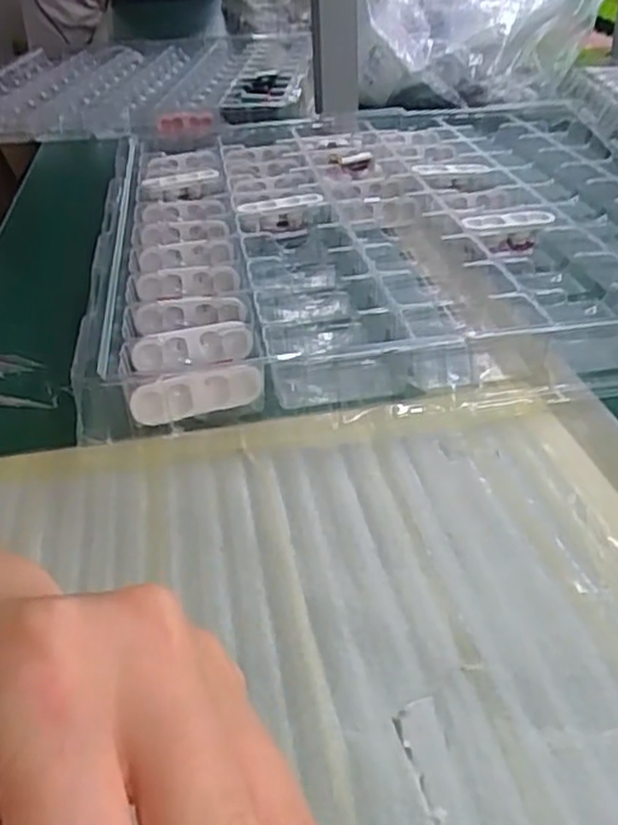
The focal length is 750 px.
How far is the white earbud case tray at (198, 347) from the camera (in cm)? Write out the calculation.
Opposite edges: (130, 357), (253, 338)
True span ≈ 6.6 cm
Span in the image = √((253 − 130)² + (357 − 338)²) = 124 px
Depth = focal length × true span / span in the image = 750 × 6.6 / 124 = 39.9 cm
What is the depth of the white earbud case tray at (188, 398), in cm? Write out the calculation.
Opposite edges: (128, 408), (264, 377)
True span ≈ 6.8 cm
Span in the image = √((264 − 128)² + (408 − 377)²) = 139 px
Depth = focal length × true span / span in the image = 750 × 6.8 / 139 = 36.7 cm
